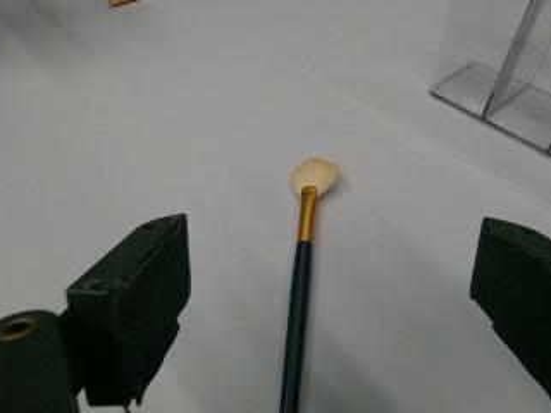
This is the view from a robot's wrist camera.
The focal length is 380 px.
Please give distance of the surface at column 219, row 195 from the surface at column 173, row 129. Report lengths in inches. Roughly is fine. 3 inches
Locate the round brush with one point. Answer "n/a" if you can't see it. column 303, row 284
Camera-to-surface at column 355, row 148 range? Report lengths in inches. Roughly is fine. 9 inches
